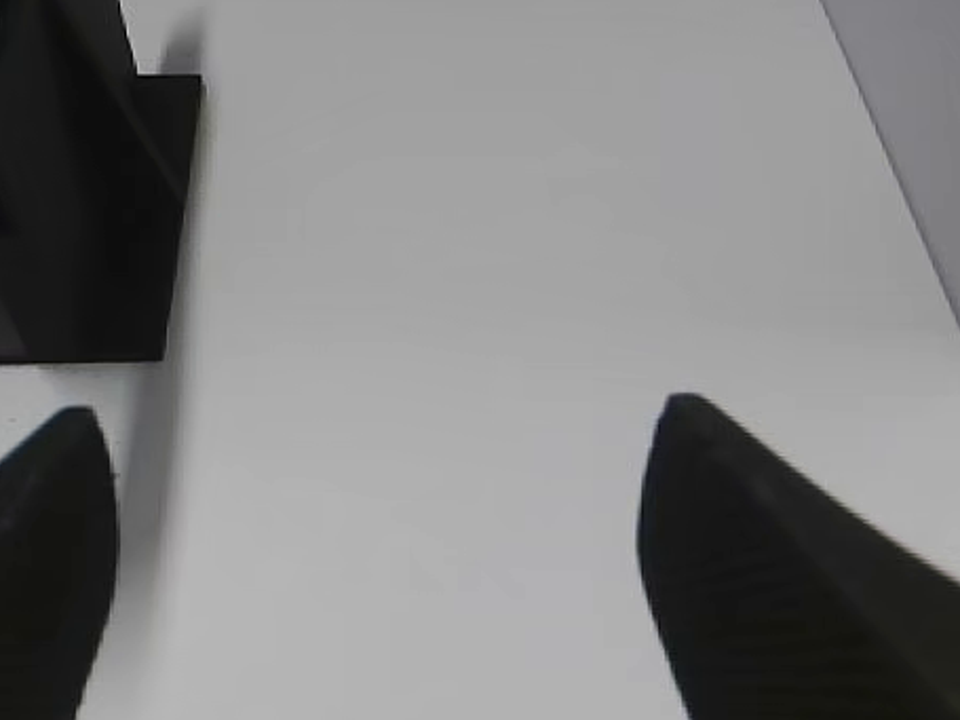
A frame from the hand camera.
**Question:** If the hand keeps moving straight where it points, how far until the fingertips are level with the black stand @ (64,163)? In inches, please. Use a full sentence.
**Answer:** The axial distance from the jaws to the black stand @ (64,163) is 10 in.

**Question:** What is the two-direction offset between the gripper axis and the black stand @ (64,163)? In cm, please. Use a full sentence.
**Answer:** The alignment correction needed for the black stand @ (64,163) in the gripper's frame is 11 cm to the left and 4 cm down.

